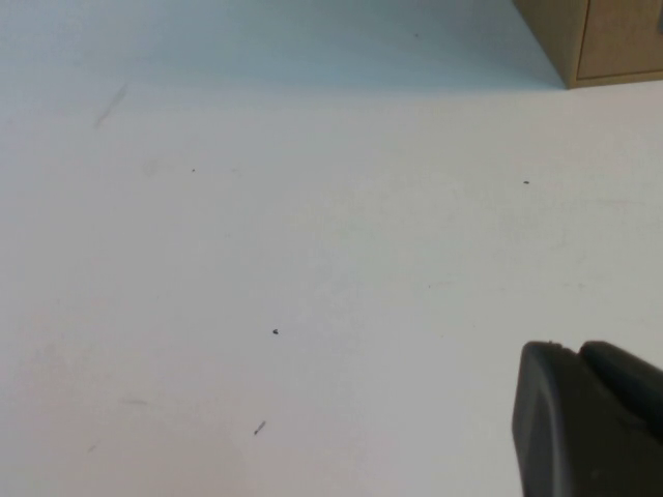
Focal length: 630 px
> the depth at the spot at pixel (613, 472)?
It's 67 mm away.
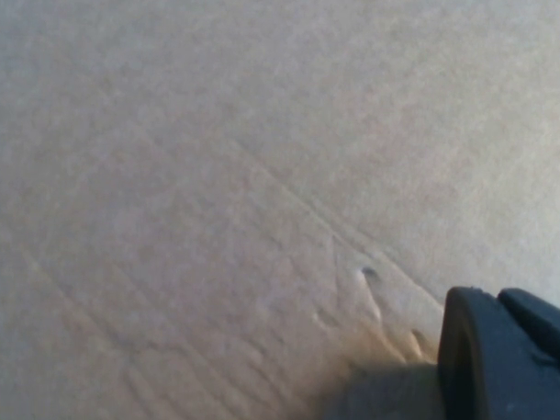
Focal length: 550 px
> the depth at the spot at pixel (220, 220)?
It's 142 mm away.
